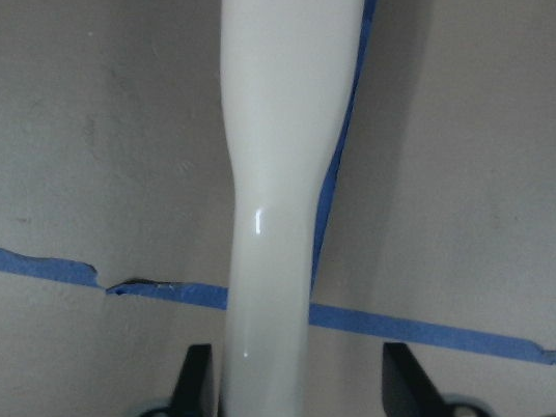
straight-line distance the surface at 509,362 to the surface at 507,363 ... 0.1 cm
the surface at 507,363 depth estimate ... 21.3 cm
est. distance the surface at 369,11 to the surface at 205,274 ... 12.0 cm
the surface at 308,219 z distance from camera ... 13.5 cm
